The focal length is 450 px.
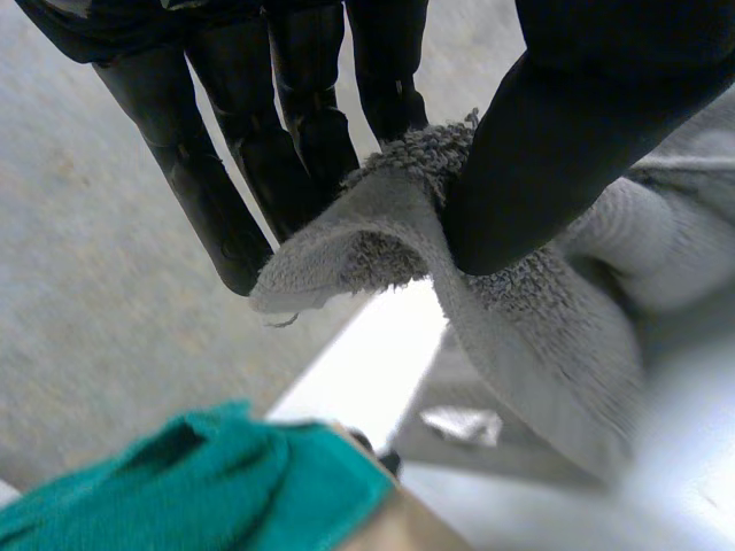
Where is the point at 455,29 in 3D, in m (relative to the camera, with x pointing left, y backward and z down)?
(-0.136, -0.705, -0.394)

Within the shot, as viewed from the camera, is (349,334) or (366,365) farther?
(349,334)

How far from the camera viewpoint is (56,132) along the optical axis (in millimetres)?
539

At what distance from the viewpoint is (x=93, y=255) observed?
1.831ft

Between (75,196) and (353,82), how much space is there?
401 mm

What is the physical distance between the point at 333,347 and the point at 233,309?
0.148 m

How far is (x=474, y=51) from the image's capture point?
718 millimetres

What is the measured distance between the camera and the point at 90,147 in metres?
0.551

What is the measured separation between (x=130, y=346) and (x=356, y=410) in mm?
324

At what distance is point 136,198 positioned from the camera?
570 mm

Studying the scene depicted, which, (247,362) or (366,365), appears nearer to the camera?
(366,365)

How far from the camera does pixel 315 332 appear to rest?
65.5 cm

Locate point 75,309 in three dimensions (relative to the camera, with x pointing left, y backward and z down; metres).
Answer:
(0.364, -0.554, 0.037)

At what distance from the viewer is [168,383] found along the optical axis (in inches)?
23.37

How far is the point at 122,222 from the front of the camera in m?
0.567

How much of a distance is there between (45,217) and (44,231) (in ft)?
0.055

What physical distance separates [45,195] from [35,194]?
1.1cm

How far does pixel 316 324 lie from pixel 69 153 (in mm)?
379

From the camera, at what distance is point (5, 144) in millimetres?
523

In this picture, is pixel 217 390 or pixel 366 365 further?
pixel 217 390

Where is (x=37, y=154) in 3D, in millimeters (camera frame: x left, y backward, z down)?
(396, -533, -150)
